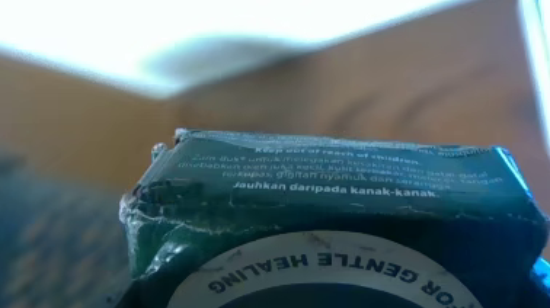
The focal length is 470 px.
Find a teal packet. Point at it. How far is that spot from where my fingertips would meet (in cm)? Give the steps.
Where the fingertips would meet: at (308, 284), depth ~ 9.5 cm
Teal packet: at (335, 253), depth ~ 6.6 cm
Ahead = object depth - fingertip depth = 6.6 - 9.5 = -2.9 cm
Right of the fingertips ~ 0.4 cm
Down from the fingertips ~ -1.5 cm
Straight-line distance = sqrt(ahead**2 + right**2 + down**2) = sqrt((-2.9)**2 + 0.4**2 + (-1.5)**2) = 3.3 cm
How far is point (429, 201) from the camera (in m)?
0.068
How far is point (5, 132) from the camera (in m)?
0.684
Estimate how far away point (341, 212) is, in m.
0.065
